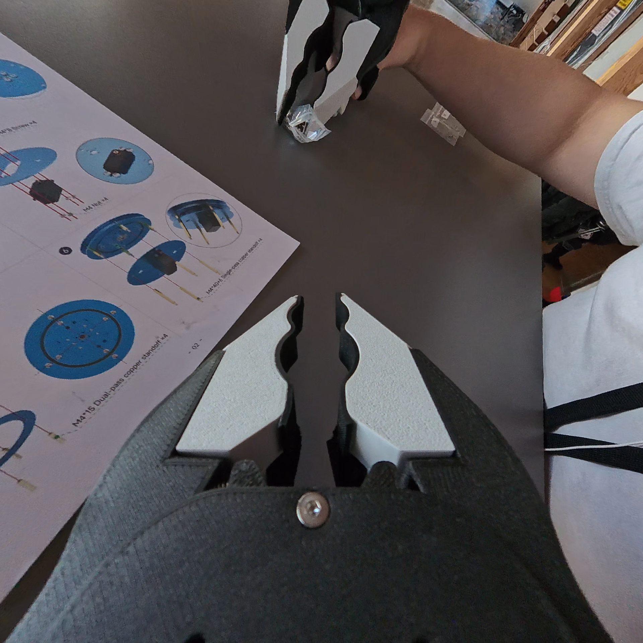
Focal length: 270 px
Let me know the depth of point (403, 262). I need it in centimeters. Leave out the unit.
23.9
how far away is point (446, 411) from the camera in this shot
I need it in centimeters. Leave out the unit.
7.3
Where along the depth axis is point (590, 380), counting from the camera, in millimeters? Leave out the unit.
213
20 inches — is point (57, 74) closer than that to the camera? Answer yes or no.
Yes
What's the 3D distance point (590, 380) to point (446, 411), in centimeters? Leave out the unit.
22.8
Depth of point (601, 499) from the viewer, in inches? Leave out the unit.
7.0
